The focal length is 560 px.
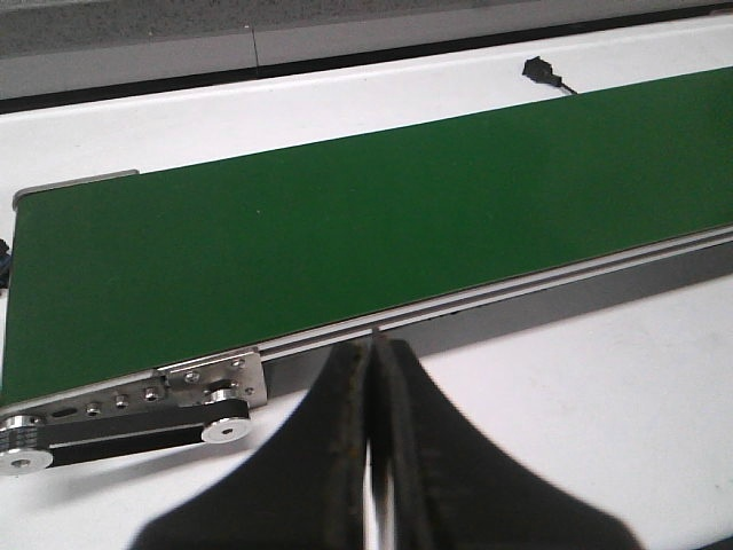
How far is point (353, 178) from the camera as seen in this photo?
0.384m

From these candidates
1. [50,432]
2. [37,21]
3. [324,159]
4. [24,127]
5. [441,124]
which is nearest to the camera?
[50,432]

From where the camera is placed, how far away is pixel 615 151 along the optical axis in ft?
1.332

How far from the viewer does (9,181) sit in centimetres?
46.5

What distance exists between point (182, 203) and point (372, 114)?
233mm

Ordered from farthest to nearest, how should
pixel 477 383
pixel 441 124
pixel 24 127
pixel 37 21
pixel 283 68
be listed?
pixel 283 68 > pixel 24 127 > pixel 37 21 > pixel 441 124 > pixel 477 383

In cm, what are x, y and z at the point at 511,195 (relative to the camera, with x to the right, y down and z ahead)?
(9.6, -3.6, 37.7)

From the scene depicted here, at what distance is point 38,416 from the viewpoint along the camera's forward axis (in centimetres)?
28.0

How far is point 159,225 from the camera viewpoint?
354 mm

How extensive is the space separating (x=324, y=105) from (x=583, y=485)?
1.260 feet

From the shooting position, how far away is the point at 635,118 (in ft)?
1.412

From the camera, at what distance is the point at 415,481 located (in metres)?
0.070

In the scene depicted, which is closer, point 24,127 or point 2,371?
point 2,371

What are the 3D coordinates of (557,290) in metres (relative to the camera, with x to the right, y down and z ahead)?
(0.137, 0.030, 0.408)

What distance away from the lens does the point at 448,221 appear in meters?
0.362

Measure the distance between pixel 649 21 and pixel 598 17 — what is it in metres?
0.071

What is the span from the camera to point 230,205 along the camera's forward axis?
0.365 m

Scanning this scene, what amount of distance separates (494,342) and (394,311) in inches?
3.91

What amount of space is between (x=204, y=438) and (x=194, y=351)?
5.0 cm

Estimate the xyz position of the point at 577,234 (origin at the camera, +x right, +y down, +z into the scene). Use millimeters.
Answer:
(133, -10, 357)

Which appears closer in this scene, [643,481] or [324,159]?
[643,481]

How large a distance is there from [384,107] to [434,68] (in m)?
0.084

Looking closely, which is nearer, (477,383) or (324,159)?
(477,383)
